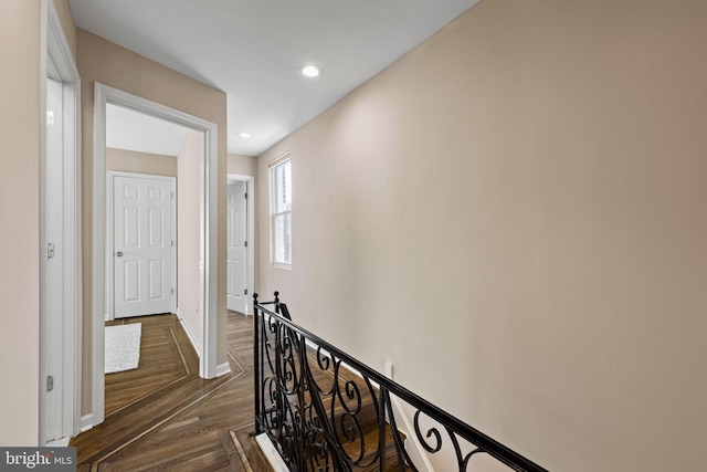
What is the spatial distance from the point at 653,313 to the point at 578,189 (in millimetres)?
525

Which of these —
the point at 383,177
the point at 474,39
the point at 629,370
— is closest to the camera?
the point at 629,370

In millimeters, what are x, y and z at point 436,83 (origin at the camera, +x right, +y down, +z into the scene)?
(511, -935, 2021)

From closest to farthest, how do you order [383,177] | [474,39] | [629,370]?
1. [629,370]
2. [474,39]
3. [383,177]

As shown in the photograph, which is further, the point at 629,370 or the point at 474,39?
the point at 474,39

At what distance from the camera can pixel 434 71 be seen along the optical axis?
2.03 meters

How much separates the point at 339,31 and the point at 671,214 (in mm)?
1888

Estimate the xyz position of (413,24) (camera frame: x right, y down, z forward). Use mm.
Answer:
(356, -1247, 1949)

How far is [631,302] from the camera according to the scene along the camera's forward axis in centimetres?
122

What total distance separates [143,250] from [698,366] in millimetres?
5788

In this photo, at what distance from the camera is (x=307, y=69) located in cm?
247

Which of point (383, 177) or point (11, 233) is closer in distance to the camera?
point (11, 233)

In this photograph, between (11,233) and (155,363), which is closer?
(11,233)

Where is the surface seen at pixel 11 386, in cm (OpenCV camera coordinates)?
(-106, 46, 102)

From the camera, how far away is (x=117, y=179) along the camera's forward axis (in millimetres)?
4766

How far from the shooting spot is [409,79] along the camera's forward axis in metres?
2.22

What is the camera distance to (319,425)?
1.59 m

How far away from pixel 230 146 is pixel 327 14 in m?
3.01

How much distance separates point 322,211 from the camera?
3.24 m

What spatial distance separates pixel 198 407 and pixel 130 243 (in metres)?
3.51

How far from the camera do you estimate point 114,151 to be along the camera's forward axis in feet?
15.6

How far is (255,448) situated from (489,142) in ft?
7.05

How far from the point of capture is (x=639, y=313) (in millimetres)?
1203
